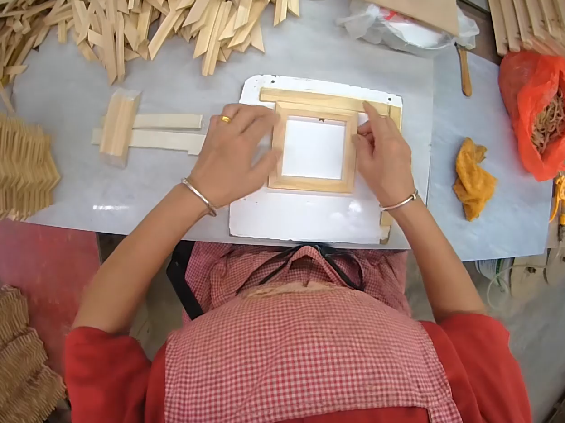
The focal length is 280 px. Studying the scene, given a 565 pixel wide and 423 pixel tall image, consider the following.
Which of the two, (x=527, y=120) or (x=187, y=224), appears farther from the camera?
(x=527, y=120)

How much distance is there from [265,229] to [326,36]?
295 millimetres

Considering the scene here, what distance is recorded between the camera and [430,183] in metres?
0.394

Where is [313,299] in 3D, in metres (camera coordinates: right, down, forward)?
(0.027, 0.079, 0.240)

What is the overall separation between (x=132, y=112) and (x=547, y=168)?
0.694 metres

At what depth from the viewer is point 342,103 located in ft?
1.171

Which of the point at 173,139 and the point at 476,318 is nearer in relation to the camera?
the point at 476,318

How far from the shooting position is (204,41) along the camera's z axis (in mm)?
309

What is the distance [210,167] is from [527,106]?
517mm

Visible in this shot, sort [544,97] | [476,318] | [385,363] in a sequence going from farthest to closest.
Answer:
1. [544,97]
2. [476,318]
3. [385,363]

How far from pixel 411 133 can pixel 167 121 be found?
1.159 ft

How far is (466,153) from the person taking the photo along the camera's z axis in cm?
36.9

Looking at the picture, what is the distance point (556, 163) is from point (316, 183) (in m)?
0.481

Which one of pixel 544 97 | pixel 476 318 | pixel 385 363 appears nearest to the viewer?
pixel 385 363

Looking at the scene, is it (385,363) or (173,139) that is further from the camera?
(173,139)

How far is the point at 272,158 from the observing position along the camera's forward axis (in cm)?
32.4

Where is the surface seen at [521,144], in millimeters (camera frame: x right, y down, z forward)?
(429, -124, 355)

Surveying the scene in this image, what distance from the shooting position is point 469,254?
1.351 feet

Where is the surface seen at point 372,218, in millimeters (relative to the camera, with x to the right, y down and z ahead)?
(130, 10, 389)

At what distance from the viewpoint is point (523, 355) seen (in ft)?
4.535

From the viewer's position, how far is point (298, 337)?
196 millimetres

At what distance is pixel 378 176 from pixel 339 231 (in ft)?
0.364

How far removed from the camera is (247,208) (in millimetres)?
377
